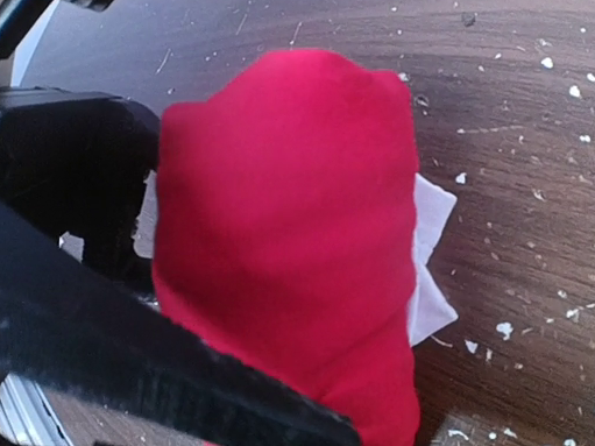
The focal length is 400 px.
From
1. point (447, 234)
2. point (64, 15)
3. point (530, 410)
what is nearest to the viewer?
point (530, 410)

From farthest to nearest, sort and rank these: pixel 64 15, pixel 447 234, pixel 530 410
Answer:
pixel 64 15
pixel 447 234
pixel 530 410

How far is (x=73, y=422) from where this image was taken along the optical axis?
0.619ft

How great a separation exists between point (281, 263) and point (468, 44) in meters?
0.091

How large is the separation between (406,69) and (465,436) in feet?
0.362

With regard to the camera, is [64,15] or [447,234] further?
[64,15]

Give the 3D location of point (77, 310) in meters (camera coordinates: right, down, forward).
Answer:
(-0.023, 0.009, 0.036)

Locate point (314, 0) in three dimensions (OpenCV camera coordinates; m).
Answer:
(0.007, -0.092, 0.146)

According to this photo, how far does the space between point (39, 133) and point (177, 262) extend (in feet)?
0.139

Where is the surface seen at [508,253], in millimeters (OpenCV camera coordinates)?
(54, 8, 92)

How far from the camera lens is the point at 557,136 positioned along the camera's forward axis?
0.089 meters

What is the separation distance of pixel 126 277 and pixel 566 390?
0.133 metres

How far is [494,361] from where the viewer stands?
0.289 feet

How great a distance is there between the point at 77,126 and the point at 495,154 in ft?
0.365

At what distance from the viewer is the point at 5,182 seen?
64mm

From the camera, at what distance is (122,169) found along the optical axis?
0.108 metres

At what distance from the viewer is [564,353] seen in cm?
7.8

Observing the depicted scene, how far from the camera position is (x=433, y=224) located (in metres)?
0.105

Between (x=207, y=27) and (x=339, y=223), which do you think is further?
(x=207, y=27)

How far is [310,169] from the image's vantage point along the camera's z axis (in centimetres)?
7.9

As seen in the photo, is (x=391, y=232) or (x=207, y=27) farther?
(x=207, y=27)

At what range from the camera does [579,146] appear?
0.085m

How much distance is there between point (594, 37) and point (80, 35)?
0.385 metres
